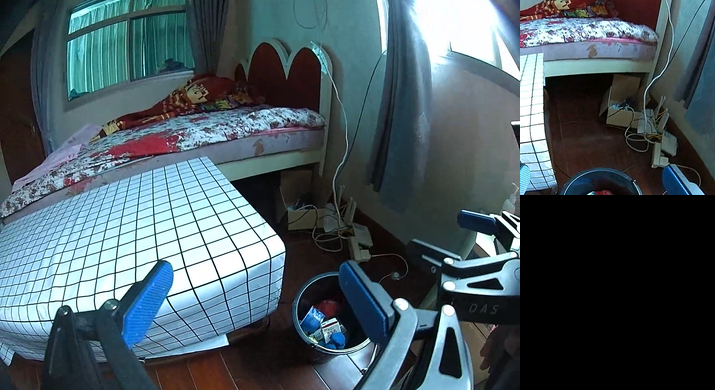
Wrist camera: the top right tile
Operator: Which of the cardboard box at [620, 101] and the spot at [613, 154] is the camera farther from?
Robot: The cardboard box at [620, 101].
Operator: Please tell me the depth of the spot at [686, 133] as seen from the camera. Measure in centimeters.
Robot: Around 87.7 centimeters.
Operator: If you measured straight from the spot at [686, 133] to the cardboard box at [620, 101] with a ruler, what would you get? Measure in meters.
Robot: Around 0.499 meters.
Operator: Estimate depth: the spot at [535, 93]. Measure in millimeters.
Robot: Around 399 millimeters.
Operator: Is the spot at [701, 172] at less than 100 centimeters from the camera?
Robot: Yep.
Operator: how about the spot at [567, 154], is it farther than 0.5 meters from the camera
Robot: Yep.
